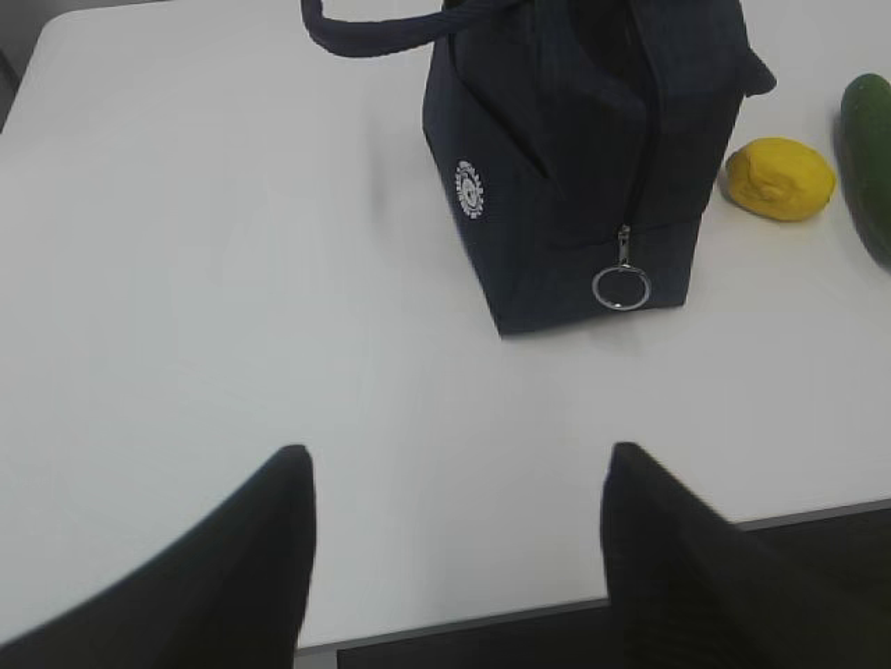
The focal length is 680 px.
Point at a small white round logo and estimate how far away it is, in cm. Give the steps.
Position in the image: (468, 184)
Endpoints: (469, 163), (469, 218)
Size in pixels = 218 − 163 = 55 px
Actual size ≈ 3.5 cm
Distance = focal length × actual size / size in pixels = 680 × 3.5 / 55 = 43.3 cm
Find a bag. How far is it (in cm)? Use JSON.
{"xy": [579, 117], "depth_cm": 30.7}
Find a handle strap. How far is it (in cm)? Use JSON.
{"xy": [369, 38], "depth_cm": 32.8}
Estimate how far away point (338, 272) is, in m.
0.46
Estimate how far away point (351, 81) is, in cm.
57.9
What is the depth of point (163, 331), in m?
0.43
